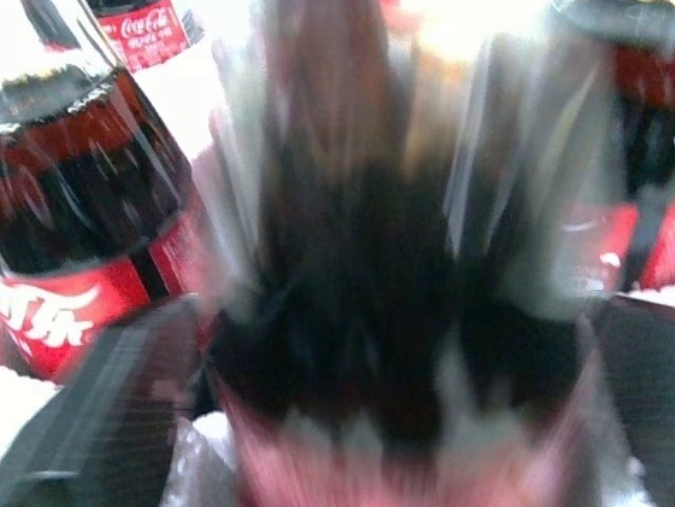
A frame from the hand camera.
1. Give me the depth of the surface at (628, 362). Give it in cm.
8.3
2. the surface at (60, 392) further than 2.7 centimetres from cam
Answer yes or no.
yes
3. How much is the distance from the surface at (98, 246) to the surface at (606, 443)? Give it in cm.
9.6
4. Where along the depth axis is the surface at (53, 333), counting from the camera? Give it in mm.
116
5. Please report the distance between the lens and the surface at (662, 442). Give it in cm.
7.6
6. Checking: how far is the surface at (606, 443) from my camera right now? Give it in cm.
8.5
